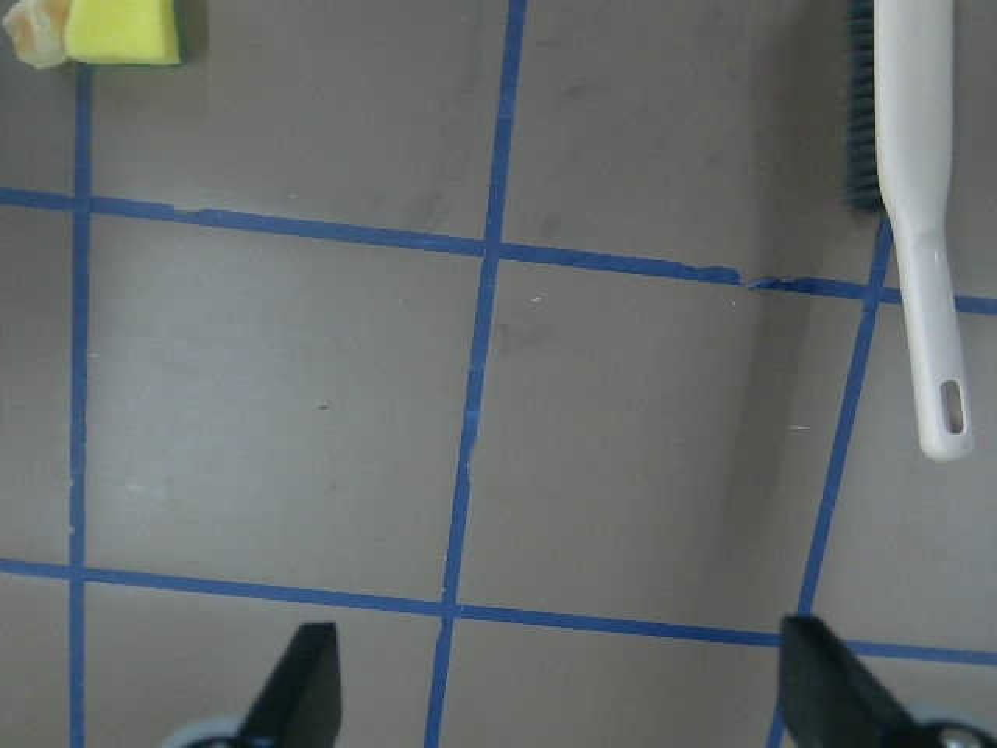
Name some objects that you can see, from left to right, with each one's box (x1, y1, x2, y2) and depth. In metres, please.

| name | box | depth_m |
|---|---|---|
| yellow sponge | [65, 0, 181, 65] | 0.387 |
| white brush | [849, 0, 974, 461] | 0.377 |

